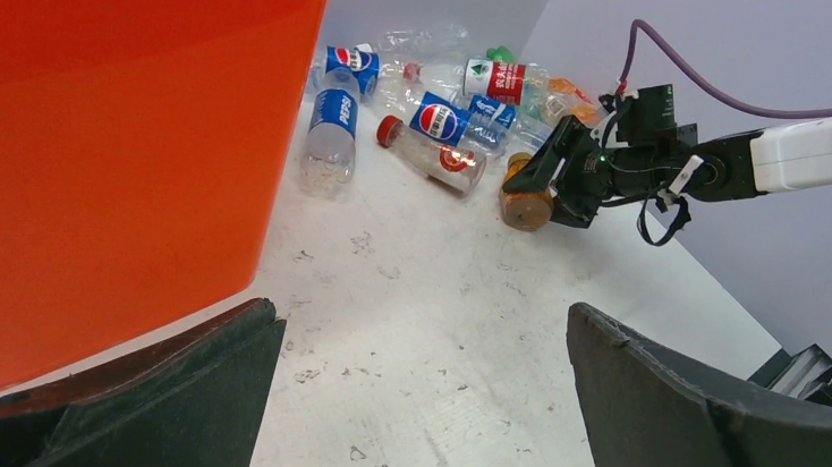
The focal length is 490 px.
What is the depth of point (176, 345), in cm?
10.3
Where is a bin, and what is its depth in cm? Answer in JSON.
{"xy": [134, 75], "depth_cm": 22.8}
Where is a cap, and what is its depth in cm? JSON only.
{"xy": [388, 129], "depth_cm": 65.4}
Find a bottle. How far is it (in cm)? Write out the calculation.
Position in the image: (328, 162)
Opposite edges: (308, 130), (355, 134)
Size in pixels = sqrt((355 - 308)^2 + (134 - 130)^2) = 47 px
True size: about 5.3 cm
Distance = focal length * true size / size in pixels = 490 * 5.3 / 47 = 55.3 cm
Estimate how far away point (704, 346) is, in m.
0.645
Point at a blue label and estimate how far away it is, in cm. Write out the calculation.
Position in the image: (334, 107)
Opposite edges: (314, 107), (356, 116)
Size in pixels = sqrt((356 - 314)^2 + (116 - 107)^2) = 43 px
True size: about 5.1 cm
Distance = focal length * true size / size in pixels = 490 * 5.1 / 43 = 58.1 cm
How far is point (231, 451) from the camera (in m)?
0.115
